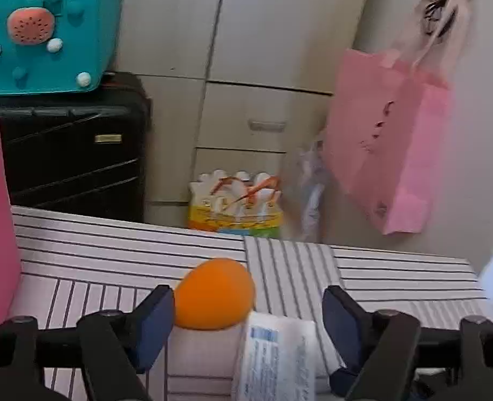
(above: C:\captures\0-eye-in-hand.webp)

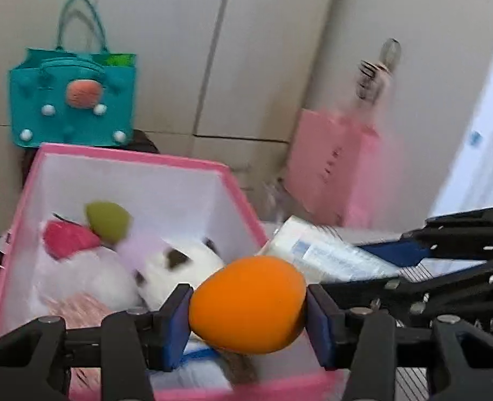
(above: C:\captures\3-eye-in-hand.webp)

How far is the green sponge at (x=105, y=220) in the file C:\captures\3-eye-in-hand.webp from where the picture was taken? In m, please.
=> The camera is 0.409 m from the green sponge at (x=105, y=220) in the file C:\captures\3-eye-in-hand.webp.
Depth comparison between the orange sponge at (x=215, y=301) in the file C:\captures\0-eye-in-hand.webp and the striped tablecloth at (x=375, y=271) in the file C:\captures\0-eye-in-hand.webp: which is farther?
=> The striped tablecloth, I'd say.
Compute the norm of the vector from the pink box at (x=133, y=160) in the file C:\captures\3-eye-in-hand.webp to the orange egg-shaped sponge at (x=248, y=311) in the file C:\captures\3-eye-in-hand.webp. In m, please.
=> Close to 0.317 m.
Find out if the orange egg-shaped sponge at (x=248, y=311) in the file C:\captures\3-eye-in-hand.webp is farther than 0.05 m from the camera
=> Yes
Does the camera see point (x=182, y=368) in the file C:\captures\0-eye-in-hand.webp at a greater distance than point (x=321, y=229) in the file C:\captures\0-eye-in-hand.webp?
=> No
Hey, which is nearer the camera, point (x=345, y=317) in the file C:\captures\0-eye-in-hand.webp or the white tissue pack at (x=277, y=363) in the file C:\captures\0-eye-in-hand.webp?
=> Point (x=345, y=317) in the file C:\captures\0-eye-in-hand.webp is closer.
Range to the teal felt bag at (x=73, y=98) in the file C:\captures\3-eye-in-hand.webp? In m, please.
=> It's about 0.804 m away.
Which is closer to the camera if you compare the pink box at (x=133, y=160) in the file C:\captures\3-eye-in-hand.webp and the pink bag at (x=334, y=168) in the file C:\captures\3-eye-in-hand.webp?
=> The closer one is the pink box.
